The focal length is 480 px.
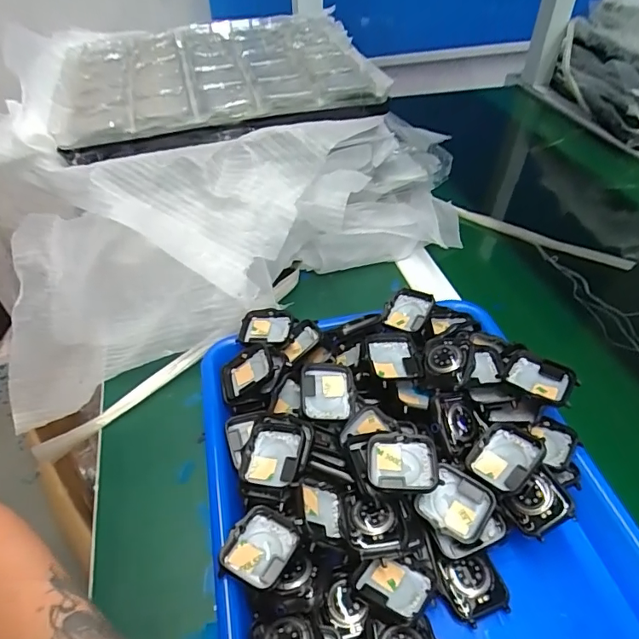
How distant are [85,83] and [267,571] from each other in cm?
48.7

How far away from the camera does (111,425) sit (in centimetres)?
38.1

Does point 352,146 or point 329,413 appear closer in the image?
point 329,413

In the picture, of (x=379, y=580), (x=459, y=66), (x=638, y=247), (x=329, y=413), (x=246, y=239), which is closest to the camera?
(x=379, y=580)

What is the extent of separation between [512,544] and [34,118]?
1.591 feet

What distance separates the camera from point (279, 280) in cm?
47.2

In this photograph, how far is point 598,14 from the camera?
0.75 meters

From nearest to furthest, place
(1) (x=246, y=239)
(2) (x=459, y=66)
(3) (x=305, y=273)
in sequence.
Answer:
(1) (x=246, y=239)
(3) (x=305, y=273)
(2) (x=459, y=66)

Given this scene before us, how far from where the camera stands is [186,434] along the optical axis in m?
0.38

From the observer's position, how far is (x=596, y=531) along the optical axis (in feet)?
0.96

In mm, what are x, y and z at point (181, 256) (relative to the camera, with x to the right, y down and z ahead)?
(-110, -50, 383)

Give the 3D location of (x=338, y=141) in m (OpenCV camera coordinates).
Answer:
(0.016, -0.153, 0.413)

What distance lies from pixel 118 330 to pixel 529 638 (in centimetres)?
38.9

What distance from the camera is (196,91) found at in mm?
457

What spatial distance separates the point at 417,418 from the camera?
32.6 cm

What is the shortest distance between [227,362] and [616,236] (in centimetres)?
70.3

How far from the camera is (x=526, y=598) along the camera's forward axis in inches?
11.02

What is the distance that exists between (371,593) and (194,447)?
170 mm

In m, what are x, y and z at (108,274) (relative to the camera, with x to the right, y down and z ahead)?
(-0.187, -0.039, 0.421)

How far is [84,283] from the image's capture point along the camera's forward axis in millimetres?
421

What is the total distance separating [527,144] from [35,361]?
35.93 inches

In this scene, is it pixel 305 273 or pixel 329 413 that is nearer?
pixel 329 413

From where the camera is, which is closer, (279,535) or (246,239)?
(279,535)
